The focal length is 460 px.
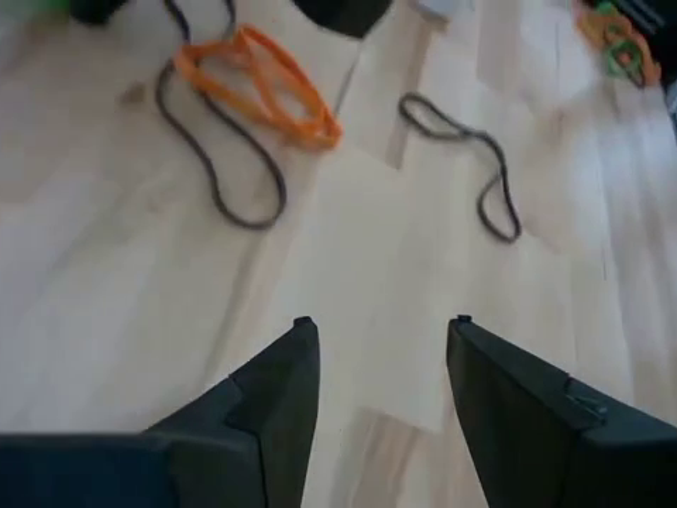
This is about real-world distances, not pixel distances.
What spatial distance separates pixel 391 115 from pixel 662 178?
0.32m

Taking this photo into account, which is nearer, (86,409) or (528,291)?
(86,409)

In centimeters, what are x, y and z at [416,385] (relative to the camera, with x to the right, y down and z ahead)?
(3.4, 5.7, 19.5)

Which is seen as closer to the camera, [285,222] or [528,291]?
[285,222]

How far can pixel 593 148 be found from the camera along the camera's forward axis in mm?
382

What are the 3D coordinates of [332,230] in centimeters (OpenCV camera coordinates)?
(-0.3, -1.1, 21.0)

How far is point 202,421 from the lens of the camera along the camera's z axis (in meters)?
0.06

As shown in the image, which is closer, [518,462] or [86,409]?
[518,462]

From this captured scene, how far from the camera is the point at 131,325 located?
15.3cm

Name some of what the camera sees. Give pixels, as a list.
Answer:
- dark twisted strand (468,134)

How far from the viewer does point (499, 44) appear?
38.2 centimetres

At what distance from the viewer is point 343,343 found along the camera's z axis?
18.7cm

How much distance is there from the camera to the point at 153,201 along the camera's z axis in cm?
17.5

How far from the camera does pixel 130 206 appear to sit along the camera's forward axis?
0.557 ft

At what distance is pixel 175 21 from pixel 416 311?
7.08 inches

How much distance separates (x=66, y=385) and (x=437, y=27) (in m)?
0.33

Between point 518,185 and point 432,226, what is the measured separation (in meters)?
0.10

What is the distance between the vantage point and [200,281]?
171 millimetres
